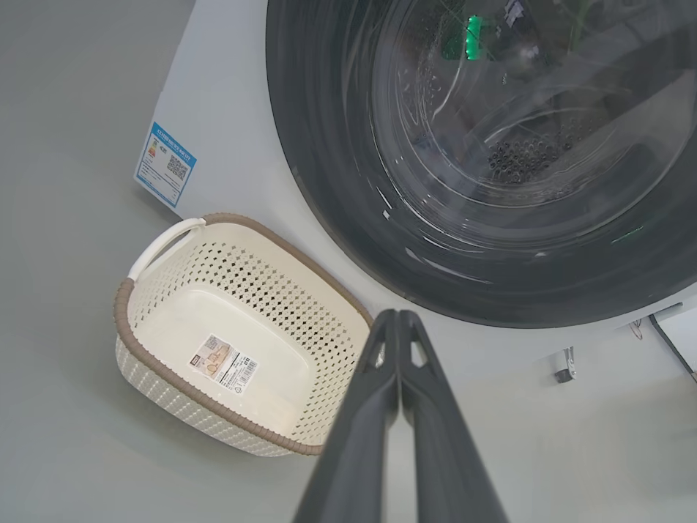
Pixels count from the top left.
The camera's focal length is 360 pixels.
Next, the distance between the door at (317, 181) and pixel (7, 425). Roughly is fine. ~38 centimeters
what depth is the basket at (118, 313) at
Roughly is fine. ~33 centimeters
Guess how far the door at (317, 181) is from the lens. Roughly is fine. ~41 centimeters
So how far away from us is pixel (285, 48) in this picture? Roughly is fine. ~35 centimeters
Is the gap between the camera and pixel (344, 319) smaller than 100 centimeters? yes
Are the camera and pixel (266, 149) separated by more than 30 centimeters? yes
